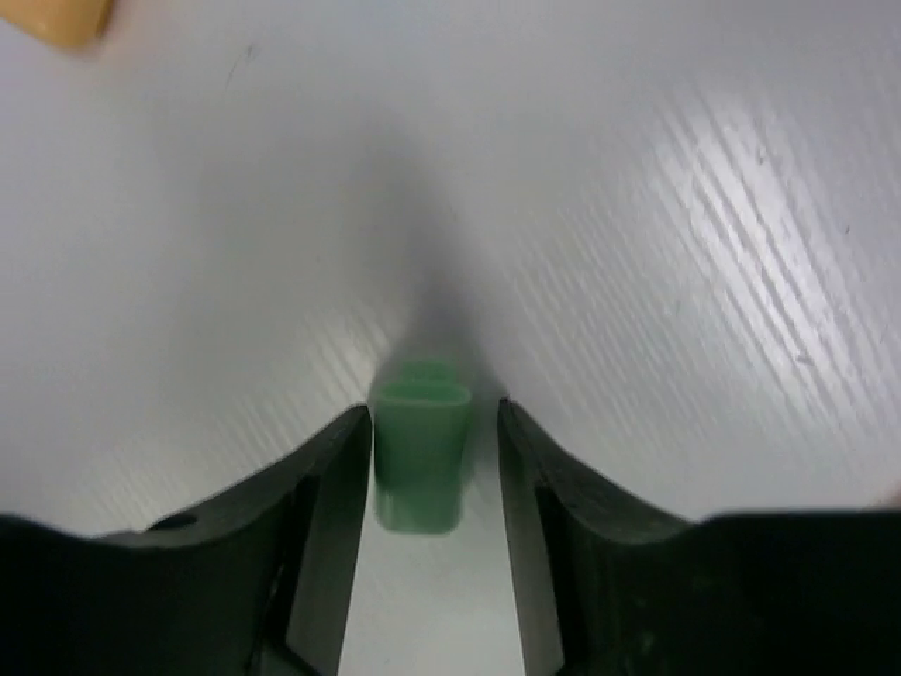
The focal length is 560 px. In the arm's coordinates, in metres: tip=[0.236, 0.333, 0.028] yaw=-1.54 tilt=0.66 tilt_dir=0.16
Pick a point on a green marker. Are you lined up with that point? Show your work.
Green marker: pixel (424, 409)
Where the gripper would land if lowered vertically: (433, 413)
Error right in the picture ≈ 0.000 m
Error up in the picture ≈ 0.006 m
Picture right, in the arm's axes = (cos(yaw), sin(yaw)) = (cos(-1.54), sin(-1.54)) = (0.031, -1.000)
Picture up, in the arm's axes = (-sin(yaw), cos(yaw)) = (1.000, 0.031)
Move = error right · picture right + error up · picture up = 0.000 · (0.031, -1.000) + 0.006 · (1.000, 0.031) = (0.006, 0.000) m
Target = tip + move = (0.236, 0.333) + (0.006, 0.000) = (0.242, 0.333) m
Distance to move = √(0.006² + 0.000²) = 0.006 m
Lined up (within 0.02 m)? 0.006 < 0.02, so yes
